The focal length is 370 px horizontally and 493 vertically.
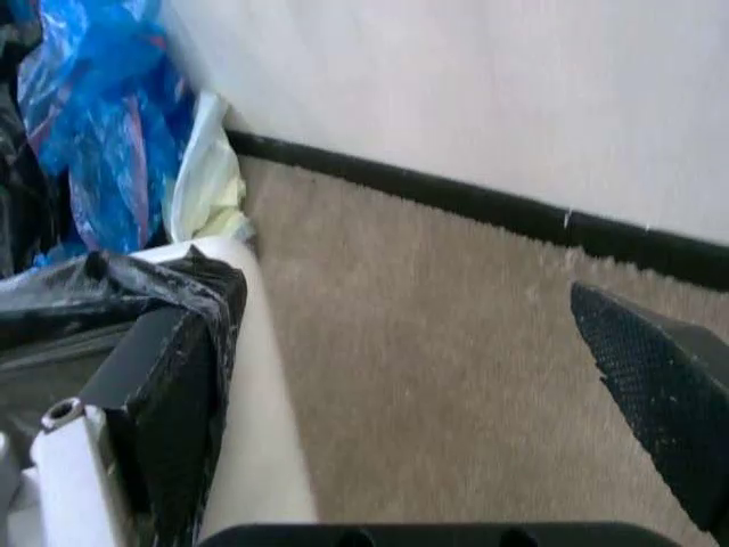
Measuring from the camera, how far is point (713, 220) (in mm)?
351

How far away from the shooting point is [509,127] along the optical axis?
1.359 feet

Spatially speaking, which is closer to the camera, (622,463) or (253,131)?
(622,463)

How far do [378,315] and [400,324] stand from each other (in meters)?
0.037

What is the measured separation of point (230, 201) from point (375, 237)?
321mm

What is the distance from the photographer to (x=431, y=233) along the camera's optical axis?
572 mm

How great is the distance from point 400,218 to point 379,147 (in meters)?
0.092

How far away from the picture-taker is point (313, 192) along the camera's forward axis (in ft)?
2.370

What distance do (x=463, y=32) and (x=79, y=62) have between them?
61.3 centimetres

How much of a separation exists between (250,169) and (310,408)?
0.461m

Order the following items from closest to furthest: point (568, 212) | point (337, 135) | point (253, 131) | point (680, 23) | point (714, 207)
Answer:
1. point (680, 23)
2. point (714, 207)
3. point (568, 212)
4. point (337, 135)
5. point (253, 131)

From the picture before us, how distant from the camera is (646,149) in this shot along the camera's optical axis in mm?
342

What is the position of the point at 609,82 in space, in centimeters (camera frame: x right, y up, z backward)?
(22.2, 12.7, -32.1)

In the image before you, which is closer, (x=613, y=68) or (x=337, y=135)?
(x=613, y=68)

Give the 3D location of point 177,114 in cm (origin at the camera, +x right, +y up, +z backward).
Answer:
(-36.9, 24.4, -74.7)

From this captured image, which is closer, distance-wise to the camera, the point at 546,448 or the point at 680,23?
the point at 680,23

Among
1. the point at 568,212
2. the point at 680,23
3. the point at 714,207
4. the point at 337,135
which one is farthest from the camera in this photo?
the point at 337,135

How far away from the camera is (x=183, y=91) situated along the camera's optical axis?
76.1 centimetres

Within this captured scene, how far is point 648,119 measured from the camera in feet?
1.057

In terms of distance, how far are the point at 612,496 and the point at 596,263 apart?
0.202 m

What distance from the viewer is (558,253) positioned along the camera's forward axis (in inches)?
18.69

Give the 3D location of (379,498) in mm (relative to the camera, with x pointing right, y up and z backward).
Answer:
(26, -203, -444)

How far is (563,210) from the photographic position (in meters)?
0.446
